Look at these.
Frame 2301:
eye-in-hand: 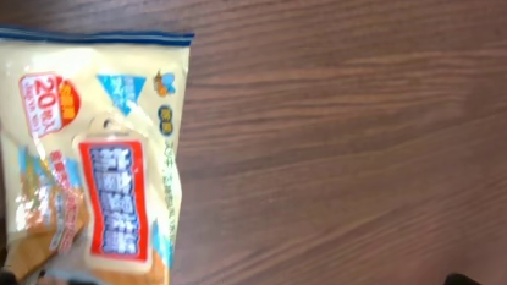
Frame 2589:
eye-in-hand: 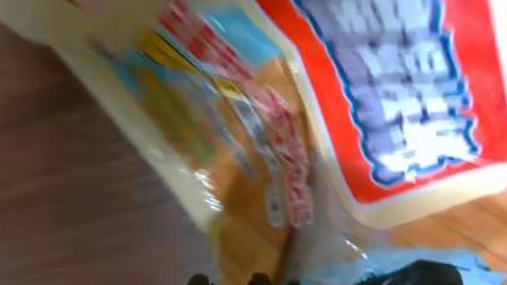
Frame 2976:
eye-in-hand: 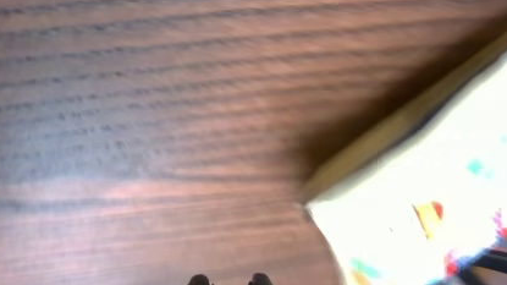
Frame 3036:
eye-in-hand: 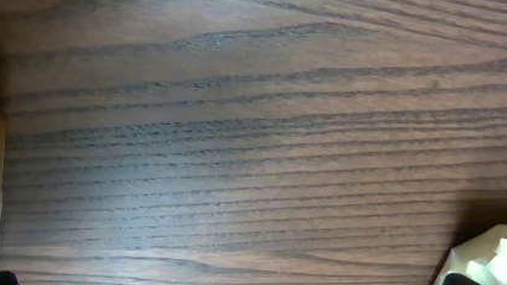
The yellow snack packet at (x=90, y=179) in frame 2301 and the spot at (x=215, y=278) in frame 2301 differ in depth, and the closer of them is the yellow snack packet at (x=90, y=179) in frame 2301.
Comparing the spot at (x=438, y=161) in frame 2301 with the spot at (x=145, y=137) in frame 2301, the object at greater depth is the spot at (x=438, y=161) in frame 2301.
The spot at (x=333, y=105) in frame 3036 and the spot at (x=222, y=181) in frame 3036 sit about 61 millimeters from each other.
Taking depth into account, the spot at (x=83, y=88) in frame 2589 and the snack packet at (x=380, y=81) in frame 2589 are 88 millimeters apart.
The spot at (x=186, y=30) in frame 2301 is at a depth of 289 millimeters.
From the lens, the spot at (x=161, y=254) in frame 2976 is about 185 millimeters away.
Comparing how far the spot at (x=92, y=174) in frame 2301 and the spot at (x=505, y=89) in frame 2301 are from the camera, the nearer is the spot at (x=92, y=174) in frame 2301.
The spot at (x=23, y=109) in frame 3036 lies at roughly 147 millimeters from the camera.
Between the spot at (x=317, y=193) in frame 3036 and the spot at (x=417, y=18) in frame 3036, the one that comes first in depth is the spot at (x=417, y=18) in frame 3036.
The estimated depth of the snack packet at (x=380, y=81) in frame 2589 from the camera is 118 millimeters.
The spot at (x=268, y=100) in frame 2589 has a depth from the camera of 120 millimeters.
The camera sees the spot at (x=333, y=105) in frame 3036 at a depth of 182 millimeters.
